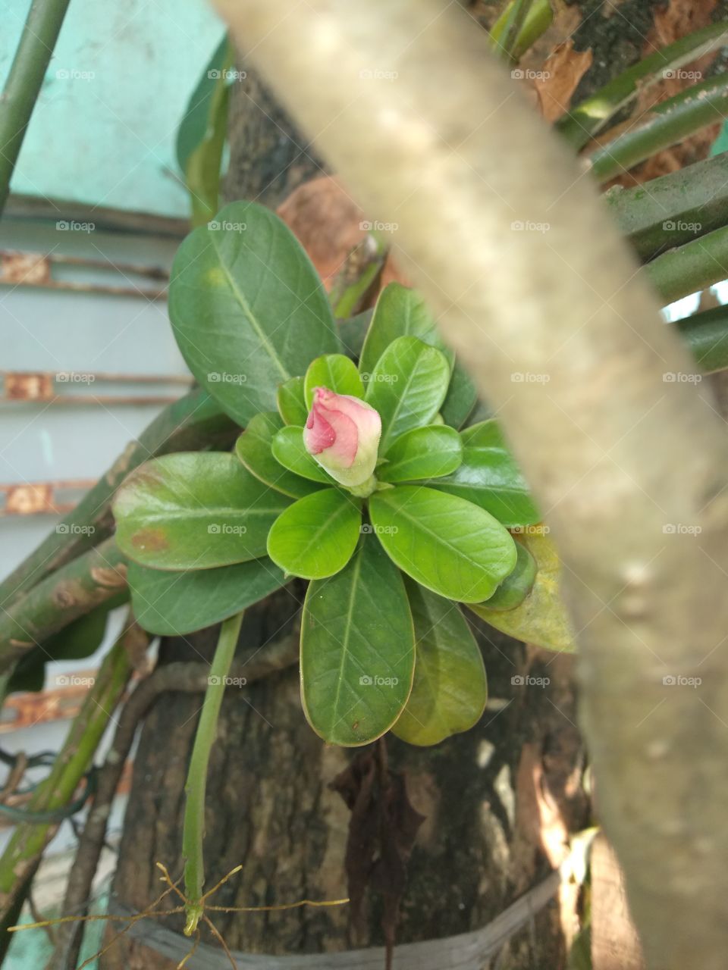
The green leaf @ (x=246, y=308) — how wide is it in reality? Measure in meters. Answer: 0.057 m.
To pick up the pink flower bud, how wide is it across? Measure in meters. Answer: 0.024 m.
Edge to edge, how wide is the tree trunk @ (x=308, y=821)? Measure in meters. Answer: 0.188 m.
